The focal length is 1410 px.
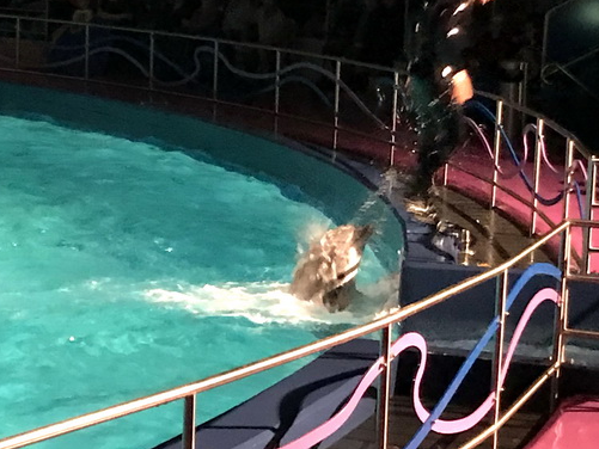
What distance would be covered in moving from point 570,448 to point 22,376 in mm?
3361

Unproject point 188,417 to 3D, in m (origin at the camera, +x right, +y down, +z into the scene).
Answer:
(-0.29, 0.50, 3.63)

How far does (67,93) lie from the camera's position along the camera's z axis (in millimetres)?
15328

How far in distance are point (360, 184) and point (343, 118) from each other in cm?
288

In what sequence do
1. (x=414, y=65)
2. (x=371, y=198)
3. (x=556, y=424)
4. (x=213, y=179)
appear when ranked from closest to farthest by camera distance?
(x=556, y=424) < (x=414, y=65) < (x=371, y=198) < (x=213, y=179)

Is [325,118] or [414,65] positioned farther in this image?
[325,118]

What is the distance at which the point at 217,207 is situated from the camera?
12096mm

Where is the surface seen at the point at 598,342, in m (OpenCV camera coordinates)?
(1.53, 0.60, 7.33)

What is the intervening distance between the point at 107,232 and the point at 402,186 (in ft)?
7.81

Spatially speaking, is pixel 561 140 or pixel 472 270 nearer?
pixel 472 270

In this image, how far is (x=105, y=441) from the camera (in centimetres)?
731

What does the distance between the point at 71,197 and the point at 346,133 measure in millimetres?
2716

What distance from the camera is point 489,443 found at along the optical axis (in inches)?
235

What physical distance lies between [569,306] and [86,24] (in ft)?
30.2

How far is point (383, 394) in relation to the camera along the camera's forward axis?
4.52 metres

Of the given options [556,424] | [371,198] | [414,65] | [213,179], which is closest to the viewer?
[556,424]

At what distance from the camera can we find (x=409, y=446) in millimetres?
4876

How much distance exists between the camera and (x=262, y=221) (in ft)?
38.2

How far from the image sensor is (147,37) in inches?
645

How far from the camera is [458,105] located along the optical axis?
8748 millimetres

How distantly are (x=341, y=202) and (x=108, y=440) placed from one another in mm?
4490

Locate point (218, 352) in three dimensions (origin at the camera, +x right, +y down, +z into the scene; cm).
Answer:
(-48, 76, 829)

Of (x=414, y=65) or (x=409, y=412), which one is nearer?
(x=409, y=412)
